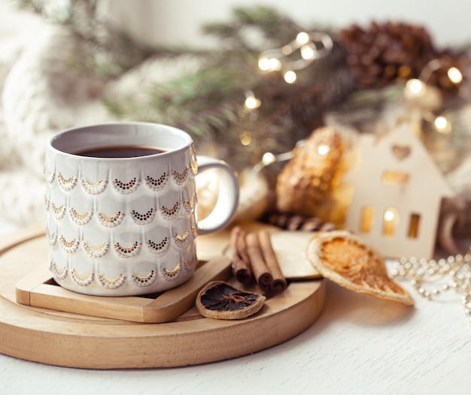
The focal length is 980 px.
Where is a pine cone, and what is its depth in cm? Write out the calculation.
Location: (387, 52)
Edge pixels: (347, 55), (434, 49)
Span in pixels = √((434 − 347)² + (55 − 49)²) = 87 px
Actual span ≈ 6.8 cm
Depth = focal length × actual span ÷ span in pixels = 980 × 6.8 ÷ 87 = 76.6 cm
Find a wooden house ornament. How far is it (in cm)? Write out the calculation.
Location: (396, 194)
Edge pixels: (389, 133), (402, 256)
Span in pixels = √((402 − 389)² + (256 − 133)²) = 124 px
Actual span ≈ 8.8 cm
Depth = focal length × actual span ÷ span in pixels = 980 × 8.8 ÷ 124 = 69.5 cm
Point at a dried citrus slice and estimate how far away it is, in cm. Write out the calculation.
Location: (354, 265)
Edge pixels: (311, 239), (413, 303)
Span in pixels = √((413 − 311)² + (303 − 239)²) = 120 px
Actual span ≈ 7.6 cm
Depth = focal length × actual span ÷ span in pixels = 980 × 7.6 ÷ 120 = 62.1 cm
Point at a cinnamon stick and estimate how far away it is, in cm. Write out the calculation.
Location: (258, 262)
Edge pixels: (249, 233), (267, 290)
Span in pixels = √((267 − 249)² + (290 − 233)²) = 60 px
Actual span ≈ 3.7 cm
Depth = focal length × actual span ÷ span in pixels = 980 × 3.7 ÷ 60 = 60.4 cm
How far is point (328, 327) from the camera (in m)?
0.588
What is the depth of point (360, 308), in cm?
61.1
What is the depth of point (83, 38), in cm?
81.8
